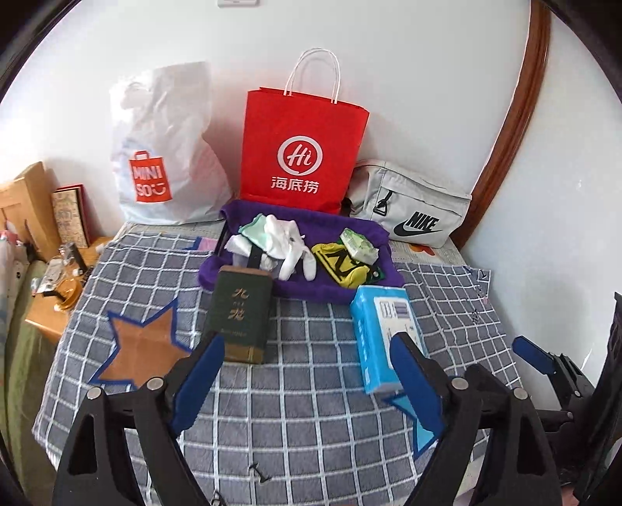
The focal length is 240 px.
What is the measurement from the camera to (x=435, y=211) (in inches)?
20.68

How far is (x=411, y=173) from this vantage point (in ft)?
1.59

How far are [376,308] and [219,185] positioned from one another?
1.233 feet

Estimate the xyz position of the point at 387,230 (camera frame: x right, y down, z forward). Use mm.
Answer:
(193, -97, 552)

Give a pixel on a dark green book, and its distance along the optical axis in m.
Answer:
[241,311], 0.286 m

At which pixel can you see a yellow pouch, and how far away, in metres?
[336,266], 0.432 metres

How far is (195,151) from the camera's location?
0.34 metres

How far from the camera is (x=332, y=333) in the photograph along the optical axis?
14.34 inches

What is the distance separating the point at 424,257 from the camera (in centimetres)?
56.1

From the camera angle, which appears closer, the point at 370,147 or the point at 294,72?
the point at 294,72

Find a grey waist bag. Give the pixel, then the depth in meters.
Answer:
[412, 209], 0.513 meters

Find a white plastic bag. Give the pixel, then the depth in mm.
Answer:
[163,155], 307 mm

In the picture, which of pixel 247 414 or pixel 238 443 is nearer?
pixel 238 443

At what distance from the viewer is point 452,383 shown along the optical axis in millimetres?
69

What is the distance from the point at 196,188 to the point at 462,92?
2.308ft

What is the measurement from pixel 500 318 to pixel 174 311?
2.761 ft

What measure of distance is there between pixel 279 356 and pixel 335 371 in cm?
8.3

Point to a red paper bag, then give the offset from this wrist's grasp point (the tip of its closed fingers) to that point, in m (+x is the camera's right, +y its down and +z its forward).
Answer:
(303, 155), offset (-0.007, -0.258, 0.296)

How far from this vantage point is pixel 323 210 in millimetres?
525

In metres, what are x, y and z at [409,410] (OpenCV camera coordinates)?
(0.153, 0.208, 0.290)

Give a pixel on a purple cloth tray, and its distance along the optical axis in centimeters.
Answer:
(296,289), 37.3 centimeters

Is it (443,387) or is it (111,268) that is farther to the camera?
(111,268)

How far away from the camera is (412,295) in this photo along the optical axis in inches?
17.95
